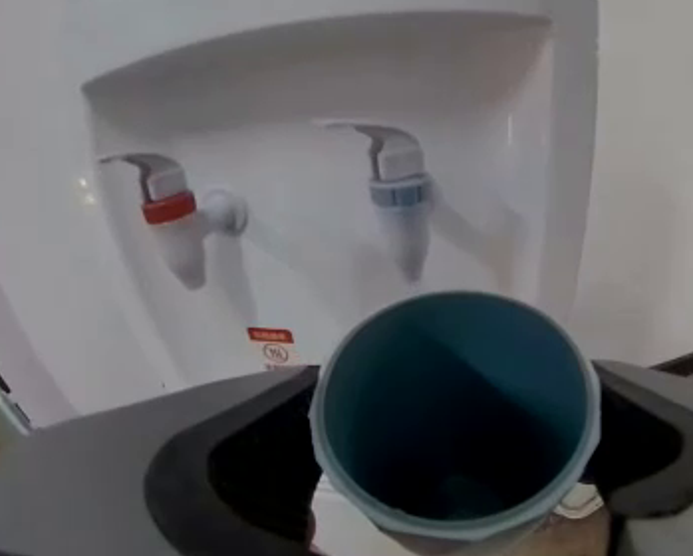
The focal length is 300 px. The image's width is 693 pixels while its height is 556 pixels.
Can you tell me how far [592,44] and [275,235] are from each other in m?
0.20

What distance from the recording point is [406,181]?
0.10 meters

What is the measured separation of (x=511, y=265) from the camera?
155 millimetres

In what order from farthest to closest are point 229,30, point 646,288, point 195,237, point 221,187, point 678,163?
point 646,288
point 678,163
point 221,187
point 195,237
point 229,30

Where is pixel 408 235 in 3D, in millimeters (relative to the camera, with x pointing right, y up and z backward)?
(24, 17, -118)

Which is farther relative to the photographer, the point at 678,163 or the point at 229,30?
the point at 678,163

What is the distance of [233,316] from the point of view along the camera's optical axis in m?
0.23

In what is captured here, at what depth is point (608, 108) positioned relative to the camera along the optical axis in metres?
0.27

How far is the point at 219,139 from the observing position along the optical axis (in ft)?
0.53

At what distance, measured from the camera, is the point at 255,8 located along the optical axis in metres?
0.10

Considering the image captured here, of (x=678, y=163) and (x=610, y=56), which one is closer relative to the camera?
(x=610, y=56)

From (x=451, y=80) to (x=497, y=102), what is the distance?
0.99 inches

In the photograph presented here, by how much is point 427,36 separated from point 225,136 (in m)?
0.12

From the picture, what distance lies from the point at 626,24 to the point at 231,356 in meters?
0.63

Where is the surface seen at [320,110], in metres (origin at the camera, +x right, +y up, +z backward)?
(-0.018, 0.085, -0.144)

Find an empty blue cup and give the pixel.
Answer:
(453, 410)

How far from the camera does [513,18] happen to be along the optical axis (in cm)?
7.8

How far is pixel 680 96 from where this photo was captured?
0.22 meters
